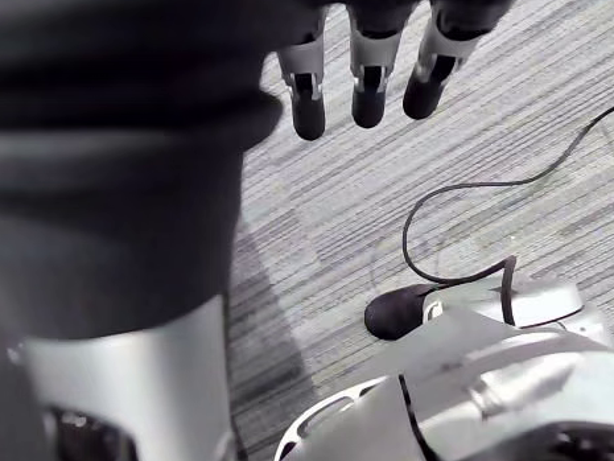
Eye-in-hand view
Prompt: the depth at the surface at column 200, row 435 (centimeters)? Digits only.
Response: 7.8

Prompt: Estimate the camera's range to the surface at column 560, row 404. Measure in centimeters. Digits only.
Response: 9.3

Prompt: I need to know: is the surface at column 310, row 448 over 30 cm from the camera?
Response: No

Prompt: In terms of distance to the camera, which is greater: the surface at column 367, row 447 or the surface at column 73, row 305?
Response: surface at column 367, row 447

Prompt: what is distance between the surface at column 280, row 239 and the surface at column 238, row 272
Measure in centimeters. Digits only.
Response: 9.8

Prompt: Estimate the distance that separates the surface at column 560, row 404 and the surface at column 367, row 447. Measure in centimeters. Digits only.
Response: 4.7

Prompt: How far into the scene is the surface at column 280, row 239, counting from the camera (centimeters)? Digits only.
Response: 70.2

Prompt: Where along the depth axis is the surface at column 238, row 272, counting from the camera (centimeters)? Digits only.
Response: 72.1

